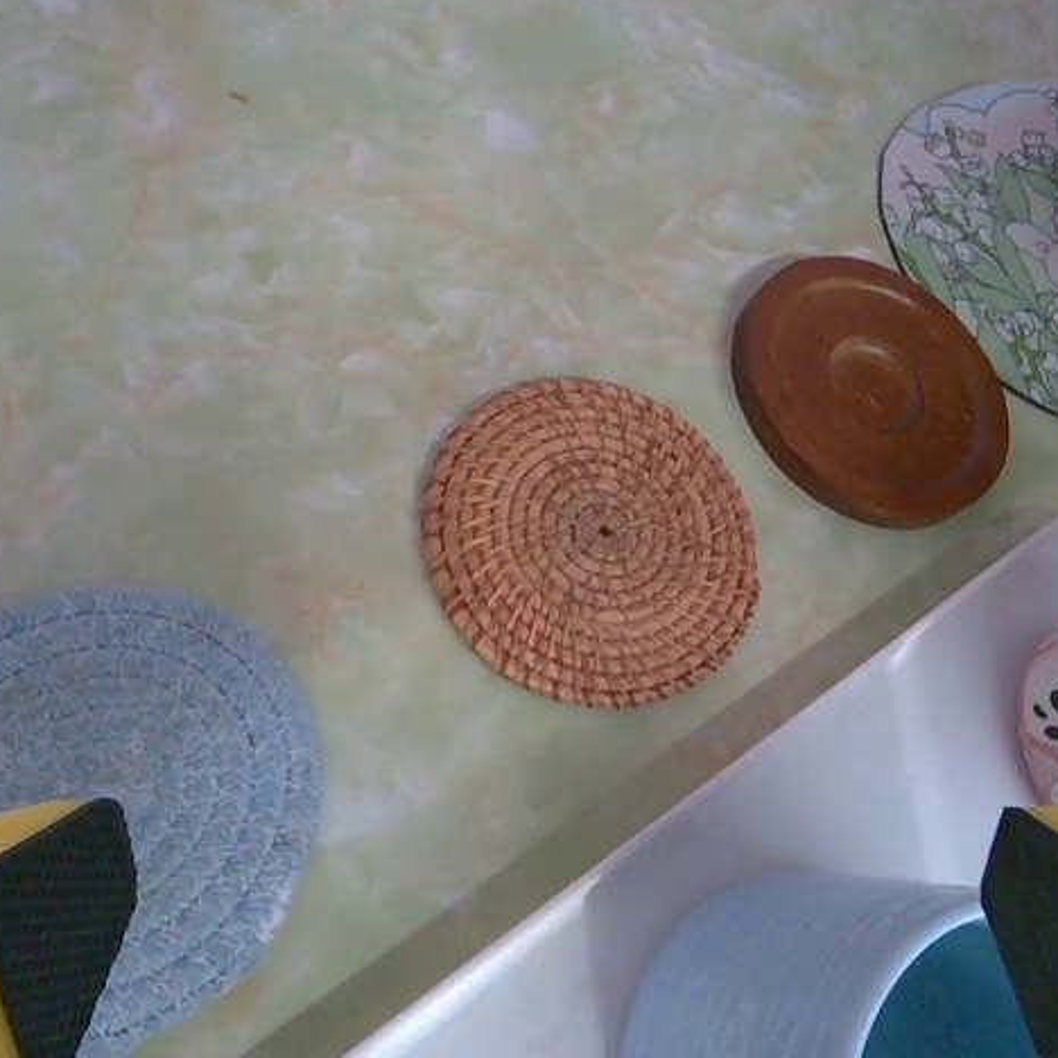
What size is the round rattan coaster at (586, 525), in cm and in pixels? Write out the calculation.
Physical size ≈ 10.6 cm
Opposite edges: (516, 386), (659, 696)
Size in pixels = sqrt((659 - 516)^2 + (696 - 386)^2) = 341 px
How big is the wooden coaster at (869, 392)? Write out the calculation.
Physical size ≈ 10.8 cm
Opposite edges: (763, 287), (976, 500)
Size in pixels = sqrt((976 - 763)^2 + (500 - 287)^2) = 301 px
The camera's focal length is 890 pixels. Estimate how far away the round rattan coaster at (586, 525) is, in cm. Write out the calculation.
Distance = focal length * physical size / size in pixels = 890 * 10.6 / 341 = 27.7 cm
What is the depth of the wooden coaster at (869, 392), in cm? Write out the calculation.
Distance = focal length * physical size / size in pixels = 890 * 10.8 / 301 = 31.9 cm
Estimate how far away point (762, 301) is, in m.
0.320
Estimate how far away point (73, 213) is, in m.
0.269
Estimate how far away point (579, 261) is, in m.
0.318
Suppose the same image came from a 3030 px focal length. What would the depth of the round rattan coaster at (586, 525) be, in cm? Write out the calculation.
Distance = focal length * physical size / size in pixels = 3030 * 10.6 / 341 = 94.2 cm
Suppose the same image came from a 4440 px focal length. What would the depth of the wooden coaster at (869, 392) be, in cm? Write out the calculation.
Distance = focal length * physical size / size in pixels = 4440 * 10.8 / 301 = 159.3 cm
